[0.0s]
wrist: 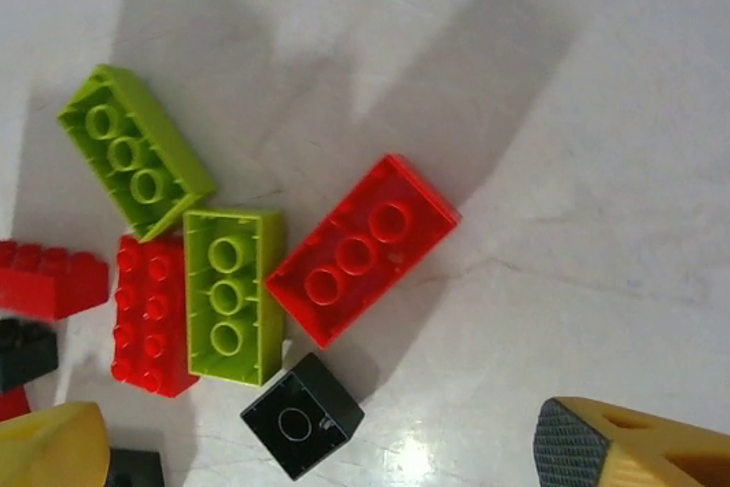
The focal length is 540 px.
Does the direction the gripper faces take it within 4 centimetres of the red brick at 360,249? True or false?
true

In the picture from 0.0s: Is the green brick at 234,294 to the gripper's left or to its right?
left

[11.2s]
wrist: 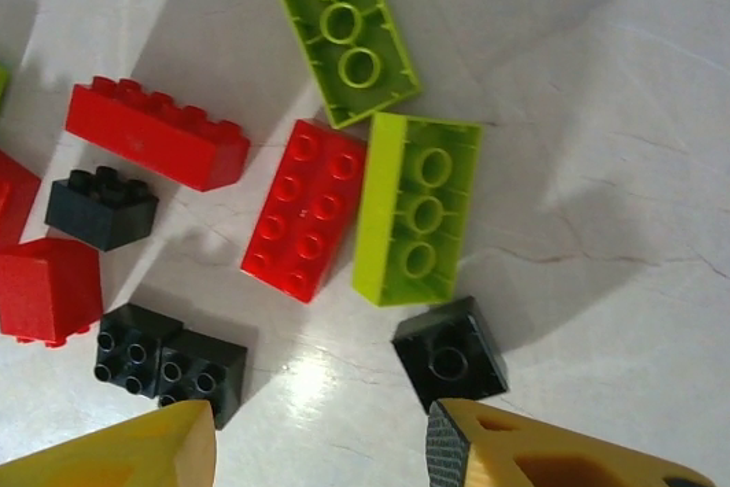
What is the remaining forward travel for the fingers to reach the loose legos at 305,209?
about 11.2 centimetres

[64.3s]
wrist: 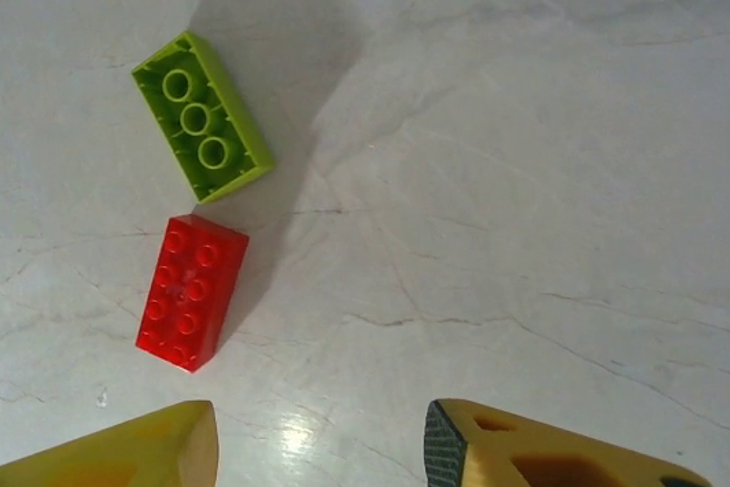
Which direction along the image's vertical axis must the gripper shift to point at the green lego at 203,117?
up

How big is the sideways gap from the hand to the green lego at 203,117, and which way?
4.9 centimetres to the left

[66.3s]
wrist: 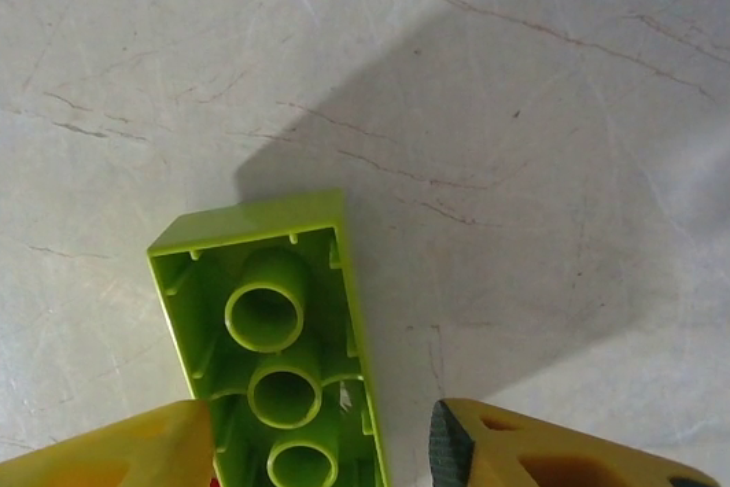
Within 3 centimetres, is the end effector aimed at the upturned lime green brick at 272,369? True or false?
true

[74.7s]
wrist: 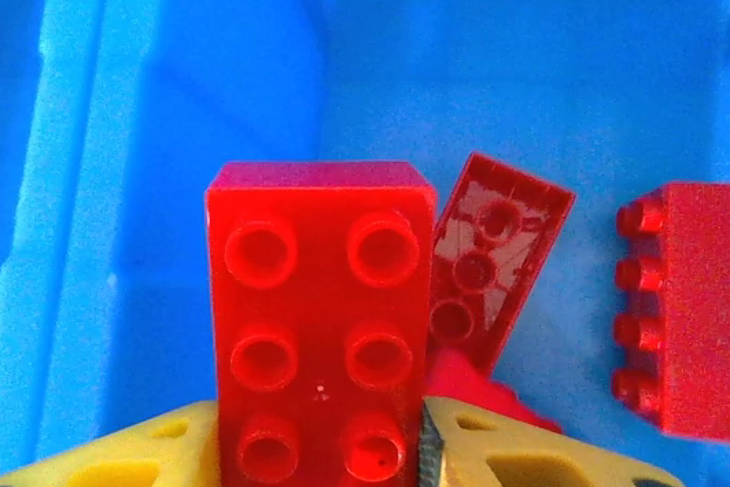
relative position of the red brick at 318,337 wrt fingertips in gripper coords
0.1 centimetres to the left, 2.4 centimetres up, 0.5 centimetres back

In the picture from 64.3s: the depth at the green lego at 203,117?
about 23.0 centimetres

